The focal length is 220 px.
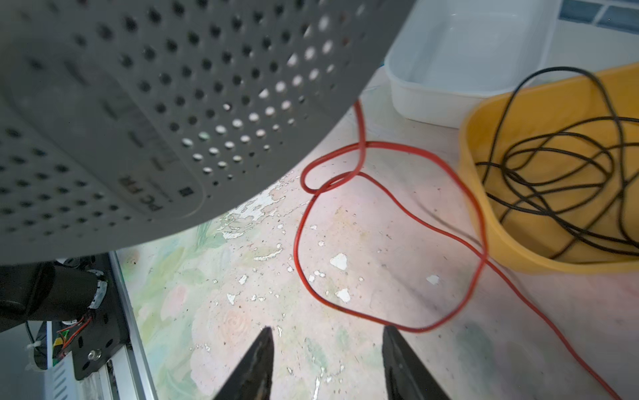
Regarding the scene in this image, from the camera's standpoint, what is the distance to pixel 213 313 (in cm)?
27.9

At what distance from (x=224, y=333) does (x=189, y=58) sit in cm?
29.0

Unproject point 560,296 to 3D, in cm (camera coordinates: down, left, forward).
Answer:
(7.2, -21.0, 20.0)

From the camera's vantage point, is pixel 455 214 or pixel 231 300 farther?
pixel 231 300

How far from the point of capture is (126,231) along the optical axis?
0.069m

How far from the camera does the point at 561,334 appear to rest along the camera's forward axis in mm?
190

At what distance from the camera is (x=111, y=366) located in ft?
0.945

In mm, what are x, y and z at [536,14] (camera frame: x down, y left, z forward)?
(-249, -286, 306)

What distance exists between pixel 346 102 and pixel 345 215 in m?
0.226

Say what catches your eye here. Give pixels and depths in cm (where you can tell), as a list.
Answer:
- red wire (298, 249)
- yellow tub (518, 256): 17.0 cm
- desk (380, 249): 25.8 cm

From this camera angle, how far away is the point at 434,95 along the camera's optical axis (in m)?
0.256

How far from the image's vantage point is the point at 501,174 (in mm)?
252

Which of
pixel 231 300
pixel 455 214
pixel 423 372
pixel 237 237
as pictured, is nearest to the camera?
pixel 423 372

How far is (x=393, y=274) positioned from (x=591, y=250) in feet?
0.577

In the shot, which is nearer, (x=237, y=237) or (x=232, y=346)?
(x=232, y=346)

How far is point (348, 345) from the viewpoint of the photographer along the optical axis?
0.228m

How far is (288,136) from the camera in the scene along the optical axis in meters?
0.065

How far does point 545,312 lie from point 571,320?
0.018 meters
